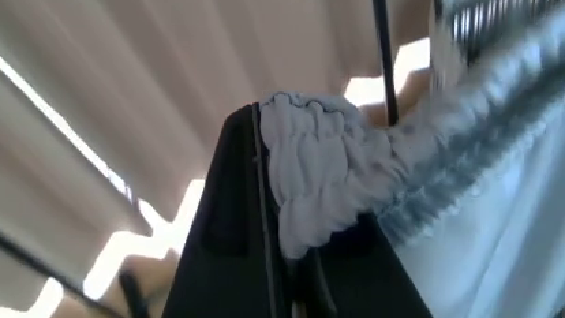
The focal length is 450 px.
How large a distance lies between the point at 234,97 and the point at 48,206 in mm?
538

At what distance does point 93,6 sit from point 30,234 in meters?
0.60

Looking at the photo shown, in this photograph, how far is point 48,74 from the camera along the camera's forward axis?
83.6 centimetres

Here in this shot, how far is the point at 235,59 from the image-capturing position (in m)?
1.01

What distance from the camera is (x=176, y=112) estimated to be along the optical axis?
1.03 meters

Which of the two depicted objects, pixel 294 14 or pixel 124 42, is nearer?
pixel 124 42

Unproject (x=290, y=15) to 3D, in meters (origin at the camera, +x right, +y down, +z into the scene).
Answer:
(0.014, -0.338, 1.045)

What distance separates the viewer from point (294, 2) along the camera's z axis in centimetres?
102.3

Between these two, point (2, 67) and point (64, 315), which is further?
point (64, 315)

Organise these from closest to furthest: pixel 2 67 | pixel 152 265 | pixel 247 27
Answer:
pixel 2 67 → pixel 247 27 → pixel 152 265

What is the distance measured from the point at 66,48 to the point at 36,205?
1.384 ft

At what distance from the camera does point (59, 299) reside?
121.9cm

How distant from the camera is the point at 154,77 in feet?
3.10

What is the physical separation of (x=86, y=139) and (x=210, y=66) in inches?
13.05

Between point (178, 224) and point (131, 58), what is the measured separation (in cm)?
55.3

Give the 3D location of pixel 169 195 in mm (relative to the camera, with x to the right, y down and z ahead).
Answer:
(-318, 103, 1223)

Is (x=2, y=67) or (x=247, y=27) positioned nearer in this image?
(x=2, y=67)

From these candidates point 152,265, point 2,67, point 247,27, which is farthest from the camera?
point 152,265

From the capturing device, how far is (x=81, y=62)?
0.87 m

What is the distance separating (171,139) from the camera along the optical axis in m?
1.11

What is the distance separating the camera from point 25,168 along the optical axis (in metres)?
0.97

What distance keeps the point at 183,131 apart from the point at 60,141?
288 mm

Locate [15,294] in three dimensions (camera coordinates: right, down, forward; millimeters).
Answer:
(-727, 369, 1151)
